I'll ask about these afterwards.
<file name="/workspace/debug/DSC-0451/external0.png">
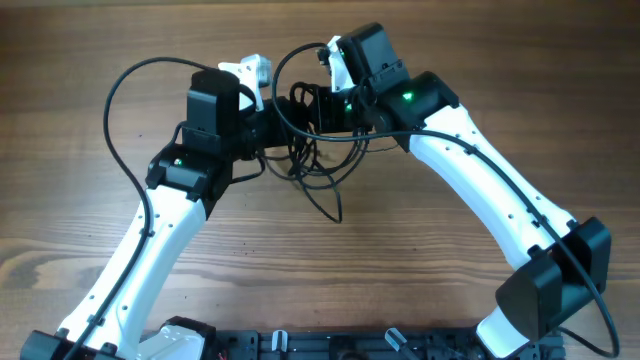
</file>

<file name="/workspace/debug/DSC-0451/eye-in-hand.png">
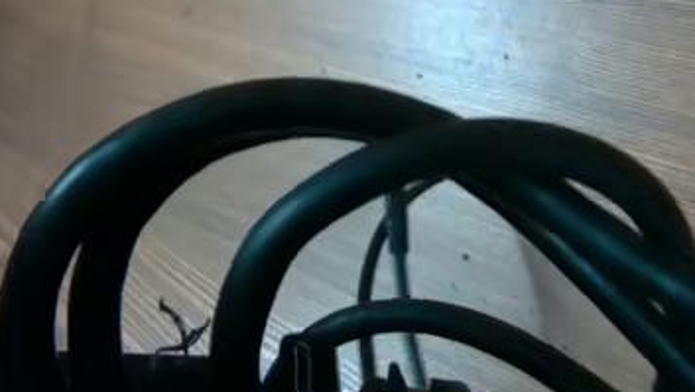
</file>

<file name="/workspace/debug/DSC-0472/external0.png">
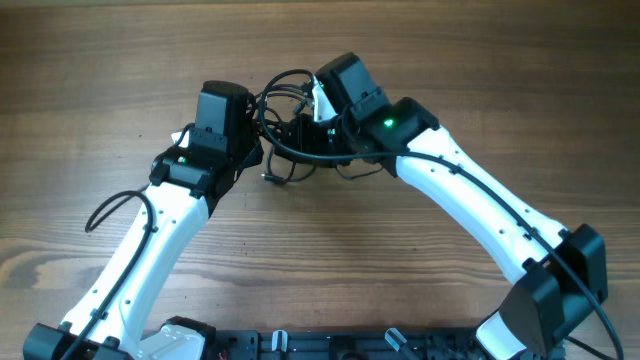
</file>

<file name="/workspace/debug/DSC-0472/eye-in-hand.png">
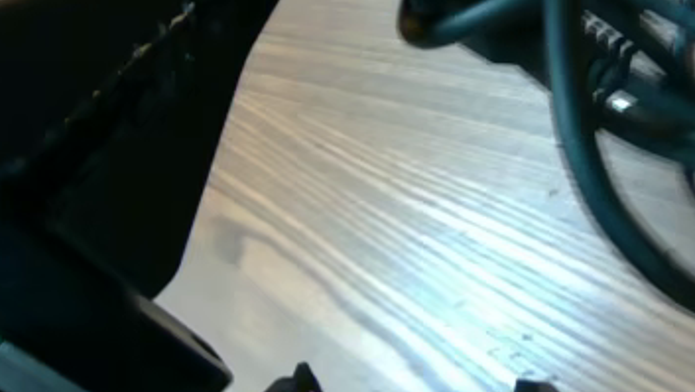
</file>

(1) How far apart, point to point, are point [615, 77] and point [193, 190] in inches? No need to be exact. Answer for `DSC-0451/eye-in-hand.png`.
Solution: 11 inches
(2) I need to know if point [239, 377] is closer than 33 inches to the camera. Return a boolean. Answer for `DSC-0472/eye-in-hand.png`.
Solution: true
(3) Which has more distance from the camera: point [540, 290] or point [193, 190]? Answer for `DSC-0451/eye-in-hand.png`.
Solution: point [193, 190]
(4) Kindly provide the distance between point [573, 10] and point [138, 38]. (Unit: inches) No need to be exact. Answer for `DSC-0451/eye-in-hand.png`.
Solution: 13 inches
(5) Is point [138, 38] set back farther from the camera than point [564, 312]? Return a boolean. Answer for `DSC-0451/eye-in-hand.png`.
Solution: true
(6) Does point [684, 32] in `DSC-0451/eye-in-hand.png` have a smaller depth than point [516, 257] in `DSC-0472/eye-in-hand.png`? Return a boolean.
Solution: true
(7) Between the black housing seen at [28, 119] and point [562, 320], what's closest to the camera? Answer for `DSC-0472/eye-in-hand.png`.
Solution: the black housing seen at [28, 119]
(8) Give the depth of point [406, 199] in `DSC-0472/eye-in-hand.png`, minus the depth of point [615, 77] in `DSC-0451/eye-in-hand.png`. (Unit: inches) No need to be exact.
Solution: 4 inches
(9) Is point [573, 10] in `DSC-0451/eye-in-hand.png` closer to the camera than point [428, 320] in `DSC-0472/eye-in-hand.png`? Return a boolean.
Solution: true
